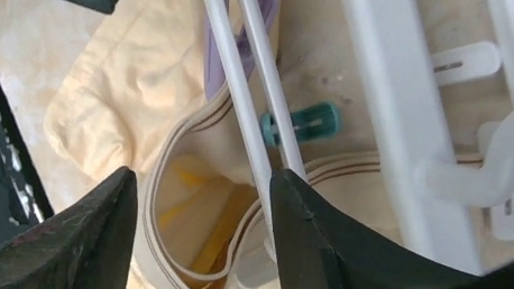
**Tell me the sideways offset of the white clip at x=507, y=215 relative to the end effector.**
Right: 14.0 centimetres

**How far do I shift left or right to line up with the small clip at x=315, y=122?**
Right: 5.0 centimetres

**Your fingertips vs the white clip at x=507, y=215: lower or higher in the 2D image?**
Higher

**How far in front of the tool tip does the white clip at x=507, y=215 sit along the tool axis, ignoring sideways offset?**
2.7 centimetres

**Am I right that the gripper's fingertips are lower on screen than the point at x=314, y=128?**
Yes

